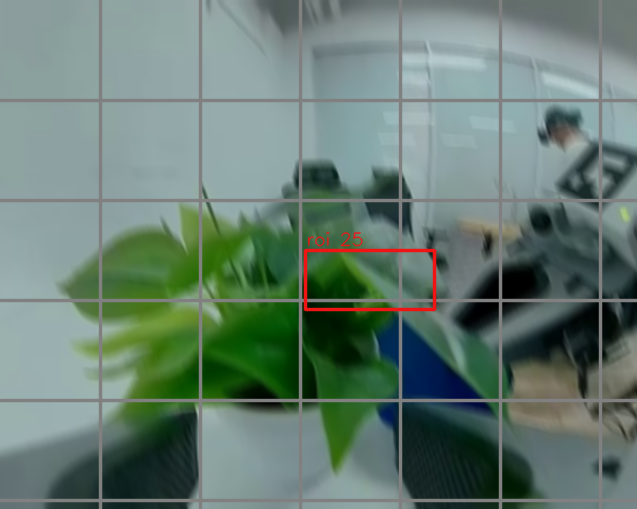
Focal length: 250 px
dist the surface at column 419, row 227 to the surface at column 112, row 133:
233.5 cm.
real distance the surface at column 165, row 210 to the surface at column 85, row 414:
75.1 cm.
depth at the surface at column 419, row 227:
233.3 cm.
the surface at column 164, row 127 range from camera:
83.8 cm.
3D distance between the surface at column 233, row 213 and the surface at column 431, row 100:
195.3 cm.
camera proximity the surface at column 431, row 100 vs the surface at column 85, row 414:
The surface at column 85, row 414.
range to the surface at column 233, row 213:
140.8 cm.
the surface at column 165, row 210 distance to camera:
88.3 cm.
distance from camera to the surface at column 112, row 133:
61.9 cm.
